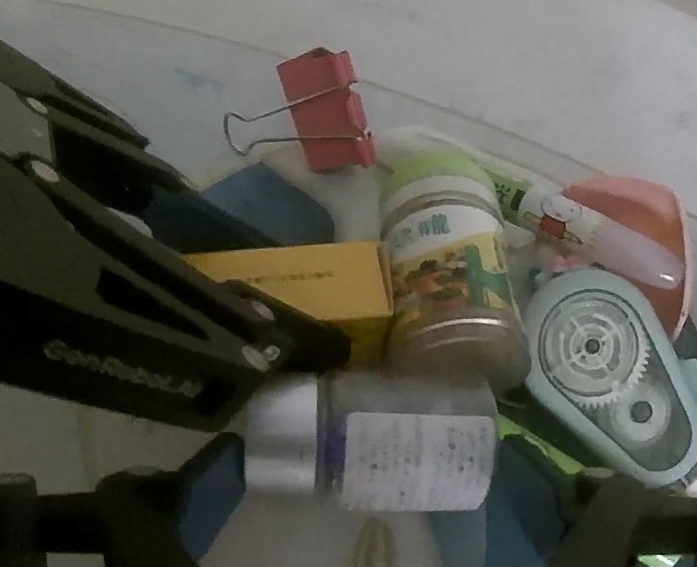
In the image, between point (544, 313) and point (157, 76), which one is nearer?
point (544, 313)

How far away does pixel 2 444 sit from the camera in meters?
0.175

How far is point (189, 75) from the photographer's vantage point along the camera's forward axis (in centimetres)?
30.4

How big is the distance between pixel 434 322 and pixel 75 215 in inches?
4.11

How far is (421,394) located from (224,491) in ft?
0.176

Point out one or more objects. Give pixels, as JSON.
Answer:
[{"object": "clear bottle", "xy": [389, 449]}]

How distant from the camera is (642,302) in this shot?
0.185 metres

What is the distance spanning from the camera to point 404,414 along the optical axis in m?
0.138

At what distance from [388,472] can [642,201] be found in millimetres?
138

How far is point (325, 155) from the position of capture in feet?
0.842

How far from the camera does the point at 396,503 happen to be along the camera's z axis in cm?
13.6

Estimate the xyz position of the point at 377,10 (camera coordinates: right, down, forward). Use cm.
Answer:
(1.7, -17.9, 36.3)

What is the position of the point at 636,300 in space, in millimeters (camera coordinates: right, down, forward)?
(97, 5, 185)

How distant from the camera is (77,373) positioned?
0.306ft

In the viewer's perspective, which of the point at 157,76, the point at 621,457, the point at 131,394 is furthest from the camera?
the point at 157,76

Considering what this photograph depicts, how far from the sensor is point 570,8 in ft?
1.317

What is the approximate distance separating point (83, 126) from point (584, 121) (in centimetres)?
26.2

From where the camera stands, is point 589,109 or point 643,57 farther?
point 643,57
